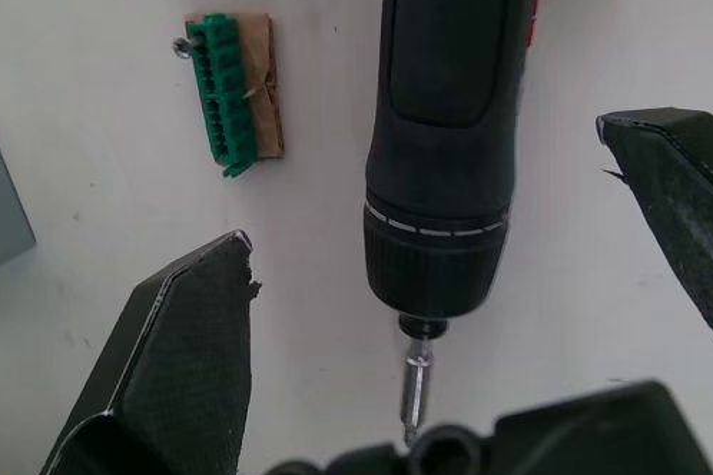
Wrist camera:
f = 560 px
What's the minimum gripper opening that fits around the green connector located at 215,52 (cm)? 1.3cm
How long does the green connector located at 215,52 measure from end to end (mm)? 48mm
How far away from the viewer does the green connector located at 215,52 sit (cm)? 15.5cm
